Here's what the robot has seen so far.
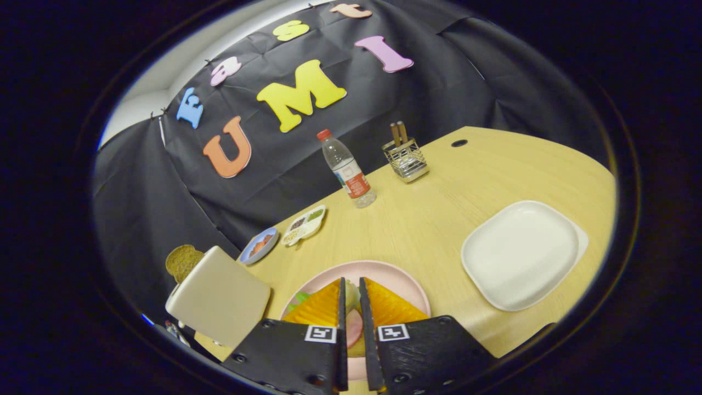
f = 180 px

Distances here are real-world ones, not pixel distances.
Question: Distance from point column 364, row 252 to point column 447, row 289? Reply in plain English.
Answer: Roughly 7 inches.

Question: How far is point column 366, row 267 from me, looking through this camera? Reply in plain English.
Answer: 9 inches from the camera.

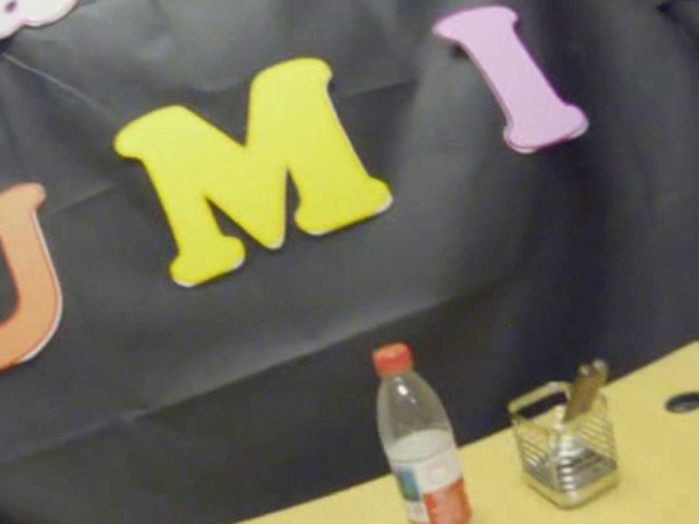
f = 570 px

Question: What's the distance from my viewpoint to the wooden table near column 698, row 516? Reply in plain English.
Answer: I'd estimate 15 inches.

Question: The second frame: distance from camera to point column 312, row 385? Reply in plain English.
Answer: 33 inches or so.

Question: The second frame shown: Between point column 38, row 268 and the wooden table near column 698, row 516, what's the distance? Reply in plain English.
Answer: The distance is about 37 inches.

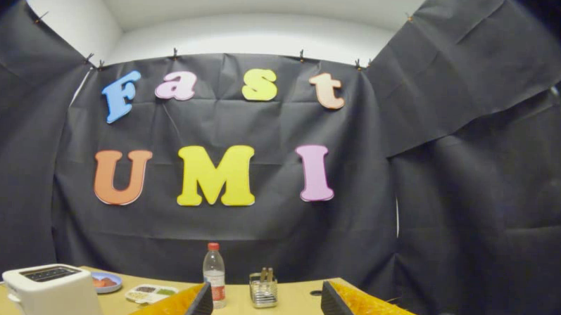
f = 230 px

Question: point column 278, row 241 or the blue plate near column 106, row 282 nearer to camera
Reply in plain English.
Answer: the blue plate near column 106, row 282

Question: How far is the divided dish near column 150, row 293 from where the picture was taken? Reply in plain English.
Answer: 20 inches.

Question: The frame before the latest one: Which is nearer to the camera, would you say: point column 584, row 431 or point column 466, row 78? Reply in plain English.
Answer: Point column 584, row 431 is the nearer one.

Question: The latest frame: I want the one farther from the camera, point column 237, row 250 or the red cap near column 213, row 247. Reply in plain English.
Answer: Point column 237, row 250 sits farther back.

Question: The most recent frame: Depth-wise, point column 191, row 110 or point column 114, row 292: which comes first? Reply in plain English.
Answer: Point column 114, row 292 is closer.

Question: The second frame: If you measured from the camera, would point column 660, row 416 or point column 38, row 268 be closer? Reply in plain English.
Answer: The nearer one is point column 660, row 416.

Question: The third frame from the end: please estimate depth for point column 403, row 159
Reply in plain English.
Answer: Maybe 16 inches.

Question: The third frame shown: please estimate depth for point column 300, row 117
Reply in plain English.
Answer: Maybe 47 inches.

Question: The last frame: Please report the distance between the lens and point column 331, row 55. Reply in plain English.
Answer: Around 56 inches.

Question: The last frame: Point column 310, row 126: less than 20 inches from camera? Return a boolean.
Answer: False

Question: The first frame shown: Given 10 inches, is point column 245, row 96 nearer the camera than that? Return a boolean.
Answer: False

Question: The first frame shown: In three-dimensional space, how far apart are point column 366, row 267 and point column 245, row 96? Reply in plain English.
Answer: Looks like 39 inches.

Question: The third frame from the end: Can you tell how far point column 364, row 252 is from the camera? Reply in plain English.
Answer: Its depth is about 12 inches.

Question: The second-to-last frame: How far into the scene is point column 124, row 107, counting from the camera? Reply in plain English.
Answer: Maybe 34 inches.

